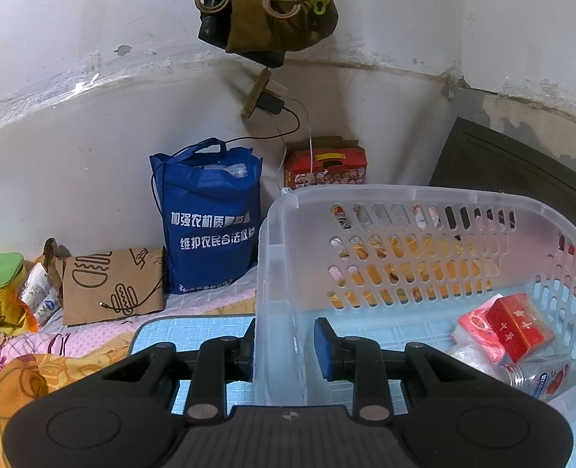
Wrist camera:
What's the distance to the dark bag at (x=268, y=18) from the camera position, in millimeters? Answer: Looks like 415 mm.
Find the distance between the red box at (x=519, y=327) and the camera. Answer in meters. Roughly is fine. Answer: It's about 0.17 m away.
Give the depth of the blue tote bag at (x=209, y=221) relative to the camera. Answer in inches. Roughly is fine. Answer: Looks like 26 in.
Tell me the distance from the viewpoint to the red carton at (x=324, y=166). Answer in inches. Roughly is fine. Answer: Somewhere near 33 in.
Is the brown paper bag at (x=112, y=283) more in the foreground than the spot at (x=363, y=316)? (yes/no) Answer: no
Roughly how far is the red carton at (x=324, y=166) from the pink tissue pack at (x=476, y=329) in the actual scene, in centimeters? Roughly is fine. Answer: Roughly 71 cm.
